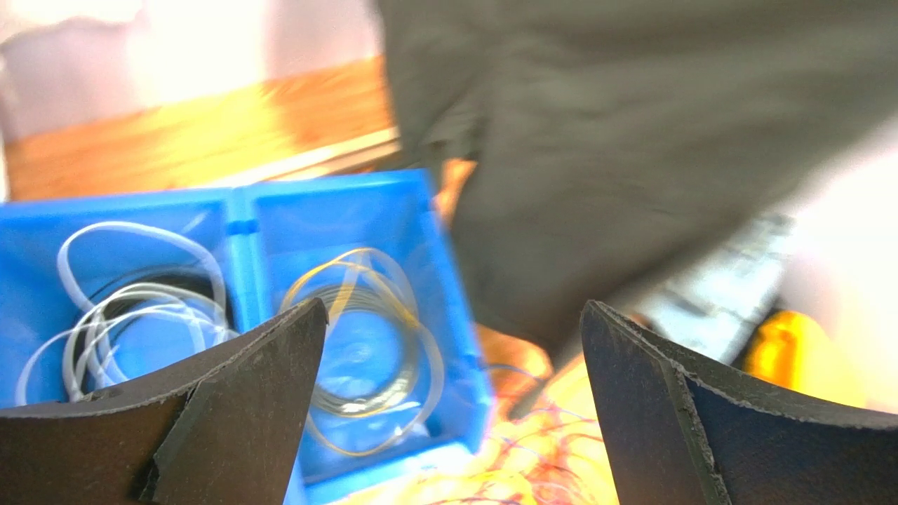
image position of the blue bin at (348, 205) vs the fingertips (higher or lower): higher
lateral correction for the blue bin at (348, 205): 9.4 centimeters to the left
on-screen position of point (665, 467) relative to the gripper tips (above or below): below
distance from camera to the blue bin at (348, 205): 39.7 centimeters
